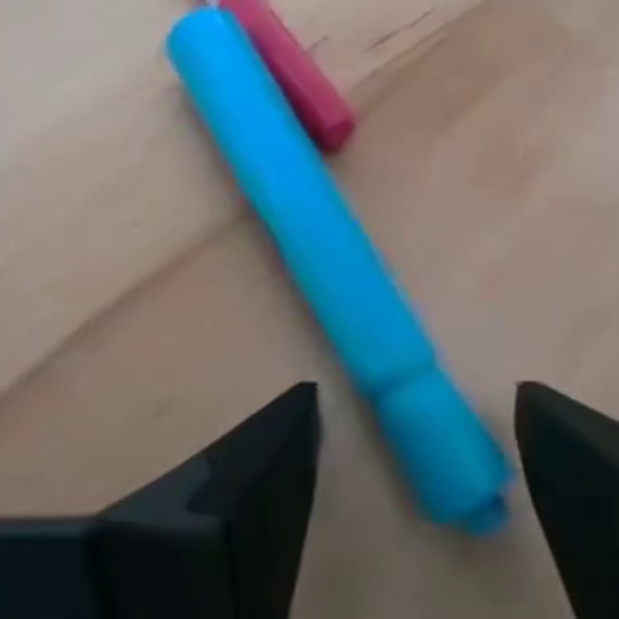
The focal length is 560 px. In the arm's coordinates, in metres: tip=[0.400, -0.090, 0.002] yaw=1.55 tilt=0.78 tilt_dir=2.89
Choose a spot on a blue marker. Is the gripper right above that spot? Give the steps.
Blue marker: at (456, 466)
Where the gripper would land: (422, 411)
Gap right in the image ≈ 0.002 m
Gap up in the image ≈ -0.012 m
Image right, in the arm's axes = (cos(yaw), sin(yaw)) = (cos(1.55), sin(1.55)) = (0.021, 1.000)
Image up, in the arm's axes = (-sin(yaw), cos(yaw)) = (-1.000, 0.021)
Move = gap right * image right + gap up * image up = 0.002 * (0.021, 1.000) + (-0.012) * (-1.000, 0.021) = (0.012, 0.002) m
New position = tip + move = (0.400, -0.090) + (0.012, 0.002) = (0.412, -0.088) m
Distance to move = sqrt(0.012^2 + 0.002^2) = 0.012 m
Lined up (within 0.02 m)? 0.012 < 0.02, so yes
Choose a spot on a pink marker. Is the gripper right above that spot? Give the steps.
Pink marker: at (322, 110)
Where the gripper would land: (422, 411)
Gap right in the image ≈ -0.023 m
Gap up in the image ≈ 0.067 m
Image right, in the arm's axes = (cos(yaw), sin(yaw)) = (cos(1.55), sin(1.55)) = (0.021, 1.000)
Image up, in the arm's axes = (-sin(yaw), cos(yaw)) = (-1.000, 0.021)
Move = gap right * image right + gap up * image up = -0.023 * (0.021, 1.000) + 0.067 * (-1.000, 0.021) = (-0.067, -0.022) m
New position = tip + move = (0.400, -0.090) + (-0.067, -0.022) = (0.333, -0.112) m
Distance to move = sqrt((-0.067)^2 + (-0.022)^2) = 0.071 m
Lined up (within 0.02 m)? 0.071 >= 0.02, so no
